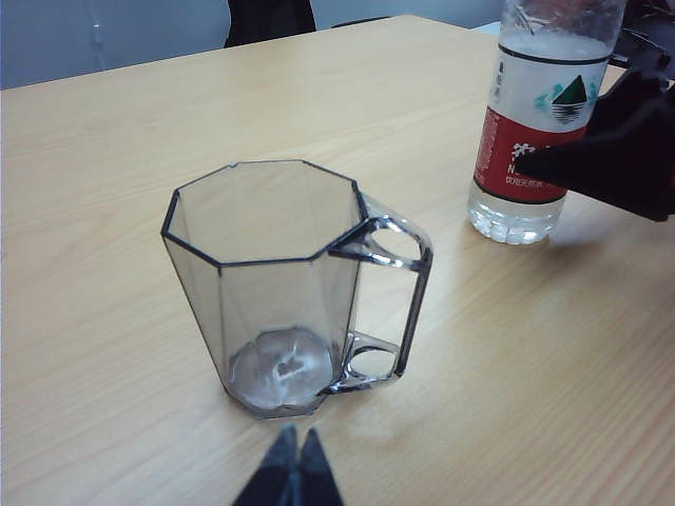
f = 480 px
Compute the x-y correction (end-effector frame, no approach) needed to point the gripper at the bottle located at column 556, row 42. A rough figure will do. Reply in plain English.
The alignment correction needed for the bottle located at column 556, row 42 in the tool frame is 12 centimetres to the right and 5 centimetres up.
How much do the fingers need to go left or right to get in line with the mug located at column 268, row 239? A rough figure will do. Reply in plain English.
Lining my fingers up with the mug located at column 268, row 239 takes a sideways move of 3 centimetres to the left.
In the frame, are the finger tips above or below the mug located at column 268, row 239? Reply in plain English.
In the frame, the finger tips are below the mug located at column 268, row 239.
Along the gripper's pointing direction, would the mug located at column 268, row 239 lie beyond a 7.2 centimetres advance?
Yes
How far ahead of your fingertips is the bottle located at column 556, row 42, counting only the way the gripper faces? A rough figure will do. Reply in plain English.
Along the gripper's pointing direction, the bottle located at column 556, row 42 lies ahead of the fingertips by 21 centimetres.
